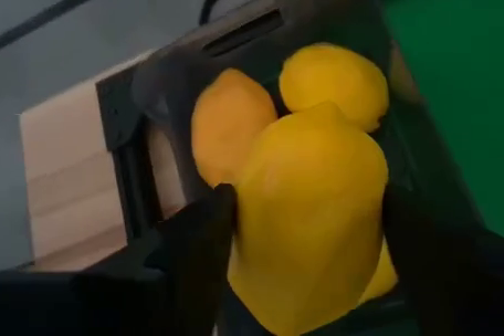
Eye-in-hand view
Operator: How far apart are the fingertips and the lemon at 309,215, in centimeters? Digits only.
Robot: 1.4
